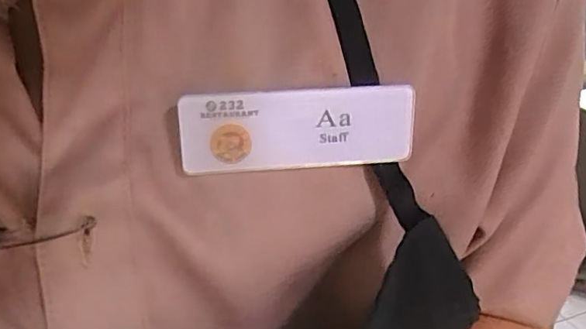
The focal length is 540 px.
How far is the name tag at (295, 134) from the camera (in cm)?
17.6
